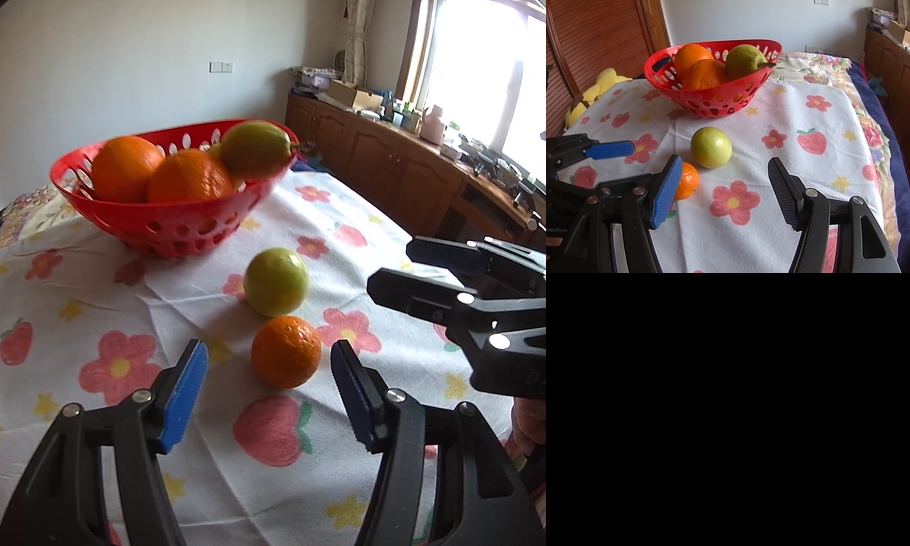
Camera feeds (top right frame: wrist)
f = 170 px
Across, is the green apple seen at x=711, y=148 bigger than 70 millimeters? No
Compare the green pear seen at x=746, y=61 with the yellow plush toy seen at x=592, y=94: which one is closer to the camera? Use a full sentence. Of the two, the green pear seen at x=746, y=61 and the yellow plush toy seen at x=592, y=94, the one nearest the camera is the green pear.
